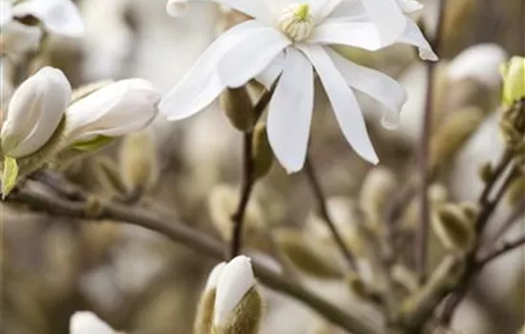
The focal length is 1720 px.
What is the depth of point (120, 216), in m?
0.64
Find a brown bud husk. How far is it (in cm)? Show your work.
Location: (305, 255)
Edges: (275, 232), (339, 278)
Apparent size = √((339 − 275)² + (278 − 232)²) = 79 px
True size ≈ 3.4 cm
Depth = focal length × true size / apparent size = 1720 × 3.4 / 79 = 74.0 cm
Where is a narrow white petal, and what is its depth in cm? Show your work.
Location: (292, 112)
Edges: (287, 171), (297, 51)
Apparent size = √((297 − 287)² + (171 − 51)²) = 120 px
True size ≈ 3.9 cm
Depth = focal length × true size / apparent size = 1720 × 3.9 / 120 = 55.9 cm
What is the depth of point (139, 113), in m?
0.58
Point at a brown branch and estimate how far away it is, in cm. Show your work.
Location: (325, 212)
Edges: (306, 156), (352, 269)
Apparent size = √((352 − 306)² + (269 − 156)²) = 122 px
True size ≈ 4.8 cm
Depth = focal length × true size / apparent size = 1720 × 4.8 / 122 = 67.7 cm
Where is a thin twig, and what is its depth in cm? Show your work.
Location: (246, 177)
Edges: (231, 258), (273, 86)
Apparent size = √((273 − 231)² + (258 − 86)²) = 177 px
True size ≈ 6.4 cm
Depth = focal length × true size / apparent size = 1720 × 6.4 / 177 = 62.2 cm
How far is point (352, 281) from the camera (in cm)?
68.6
